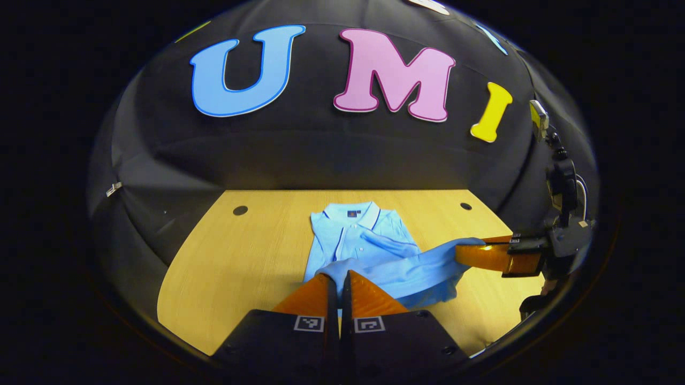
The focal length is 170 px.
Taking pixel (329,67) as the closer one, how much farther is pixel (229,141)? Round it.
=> Roughly 10 centimetres.
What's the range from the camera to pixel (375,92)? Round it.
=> Roughly 34 centimetres.
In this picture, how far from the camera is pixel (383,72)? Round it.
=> Roughly 30 centimetres.
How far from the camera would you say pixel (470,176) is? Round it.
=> Roughly 58 centimetres.
